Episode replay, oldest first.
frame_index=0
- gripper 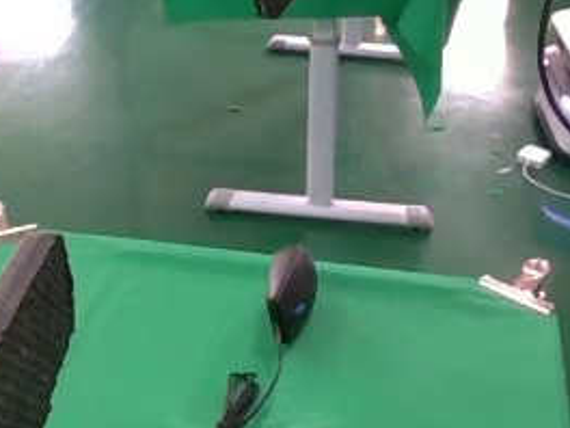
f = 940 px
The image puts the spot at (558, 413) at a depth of 0.79 meters.
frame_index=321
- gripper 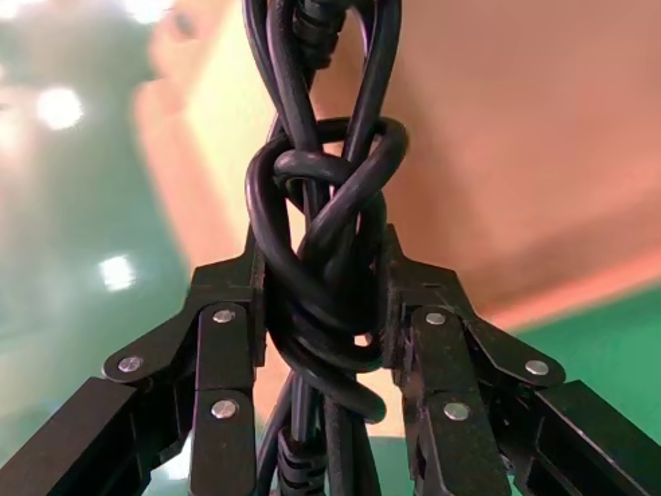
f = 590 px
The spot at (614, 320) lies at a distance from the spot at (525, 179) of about 0.08 meters.
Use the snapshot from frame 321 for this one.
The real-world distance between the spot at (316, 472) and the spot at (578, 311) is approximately 0.19 meters.
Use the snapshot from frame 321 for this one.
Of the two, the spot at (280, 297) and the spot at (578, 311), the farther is the spot at (578, 311).
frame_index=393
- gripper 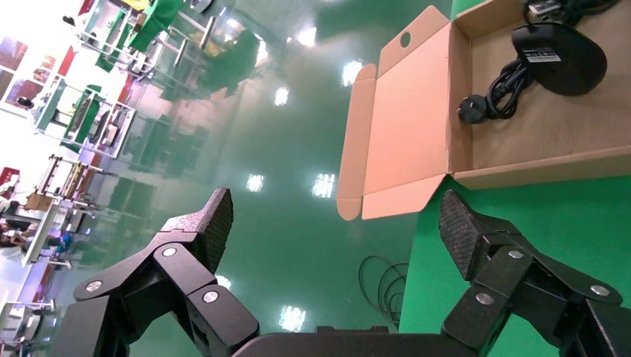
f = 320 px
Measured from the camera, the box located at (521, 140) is 0.38 meters away.
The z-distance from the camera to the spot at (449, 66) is 0.45 meters.
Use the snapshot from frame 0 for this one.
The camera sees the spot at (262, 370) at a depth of 0.83 meters.
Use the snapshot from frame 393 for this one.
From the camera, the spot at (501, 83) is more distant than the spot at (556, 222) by 0.08 meters.
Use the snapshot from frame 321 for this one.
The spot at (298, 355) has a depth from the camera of 0.15 meters.
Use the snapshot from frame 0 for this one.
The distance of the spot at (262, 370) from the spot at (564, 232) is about 1.51 meters.
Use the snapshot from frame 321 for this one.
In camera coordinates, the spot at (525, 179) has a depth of 0.30 meters.
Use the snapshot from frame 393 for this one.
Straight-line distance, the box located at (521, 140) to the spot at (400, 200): 0.16 meters.
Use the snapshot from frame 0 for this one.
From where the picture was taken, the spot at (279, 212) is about 2.26 meters away.
